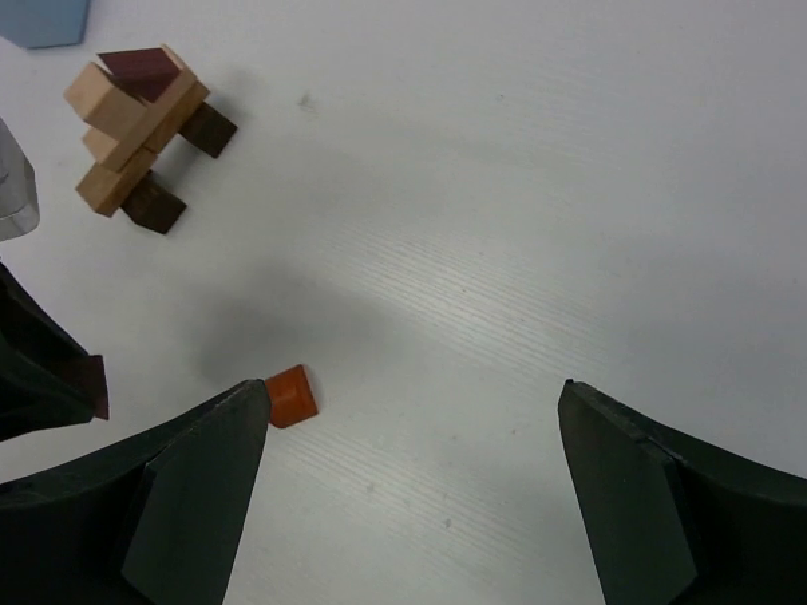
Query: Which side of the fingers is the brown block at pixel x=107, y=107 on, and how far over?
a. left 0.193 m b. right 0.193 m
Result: a
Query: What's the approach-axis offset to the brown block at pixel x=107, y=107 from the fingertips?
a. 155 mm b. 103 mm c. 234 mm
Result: c
